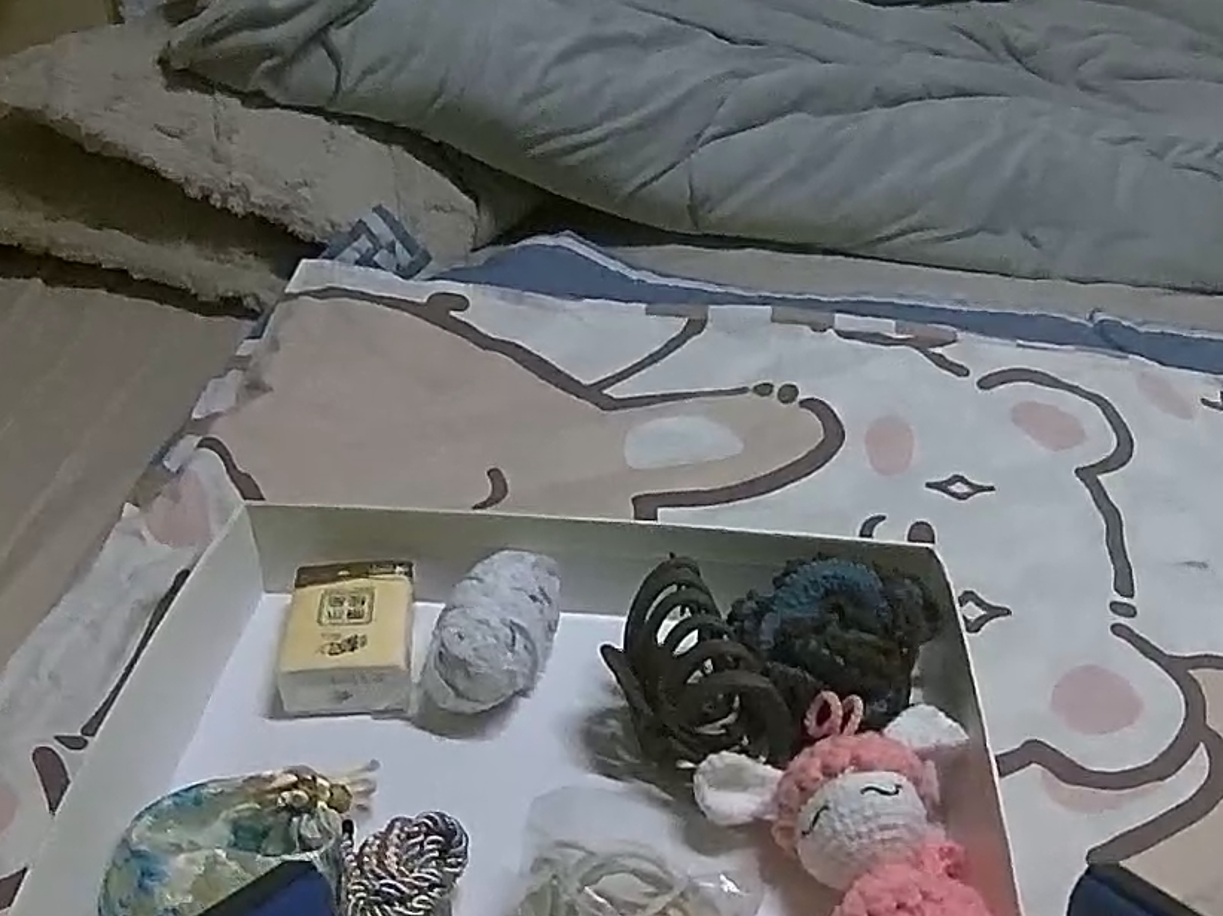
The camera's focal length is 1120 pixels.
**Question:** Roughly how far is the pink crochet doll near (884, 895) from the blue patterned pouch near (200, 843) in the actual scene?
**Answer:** around 22.8 cm

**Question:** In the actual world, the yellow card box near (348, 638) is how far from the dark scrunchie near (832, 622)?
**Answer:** around 19.4 cm

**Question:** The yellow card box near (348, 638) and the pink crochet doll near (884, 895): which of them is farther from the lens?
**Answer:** the yellow card box

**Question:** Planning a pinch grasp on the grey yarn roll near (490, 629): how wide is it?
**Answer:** around 4.8 cm

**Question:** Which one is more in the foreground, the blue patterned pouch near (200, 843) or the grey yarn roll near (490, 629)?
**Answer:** the blue patterned pouch

